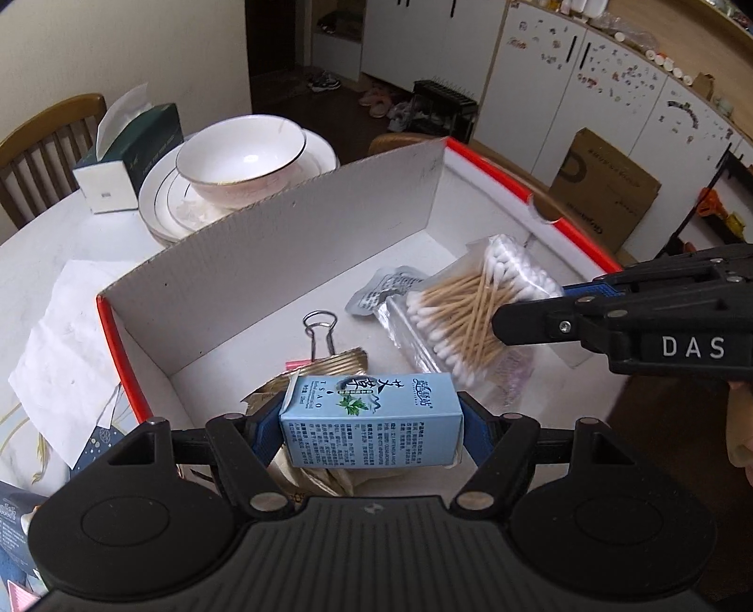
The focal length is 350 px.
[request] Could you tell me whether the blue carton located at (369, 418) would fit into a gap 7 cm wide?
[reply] Yes
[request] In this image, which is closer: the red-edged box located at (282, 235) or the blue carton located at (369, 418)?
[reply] The blue carton is nearer.
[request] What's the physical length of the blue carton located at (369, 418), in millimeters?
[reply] around 68 mm
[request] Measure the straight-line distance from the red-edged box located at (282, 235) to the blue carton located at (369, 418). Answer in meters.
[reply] It's about 0.15 m.
